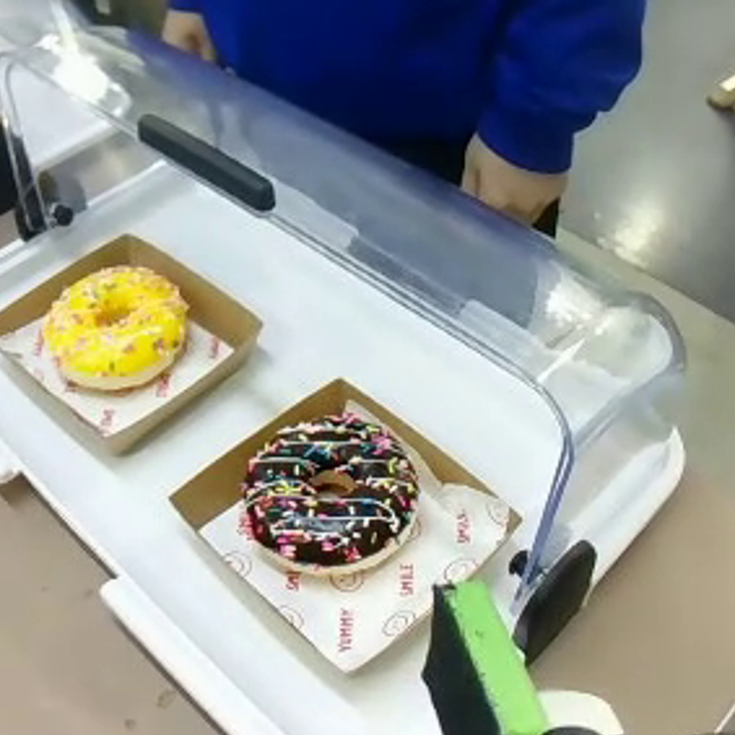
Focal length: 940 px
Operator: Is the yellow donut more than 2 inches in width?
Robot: yes
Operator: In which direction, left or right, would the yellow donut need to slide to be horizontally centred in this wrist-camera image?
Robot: right
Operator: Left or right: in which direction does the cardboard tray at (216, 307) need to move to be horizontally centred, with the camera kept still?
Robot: right
